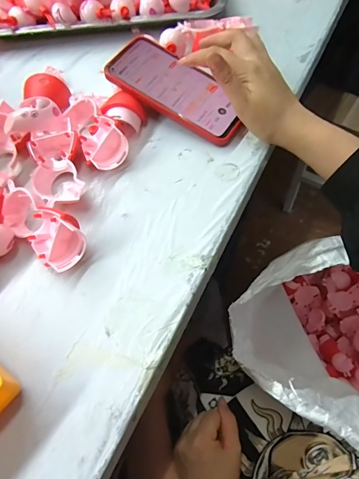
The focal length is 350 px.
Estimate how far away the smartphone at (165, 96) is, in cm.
39.7
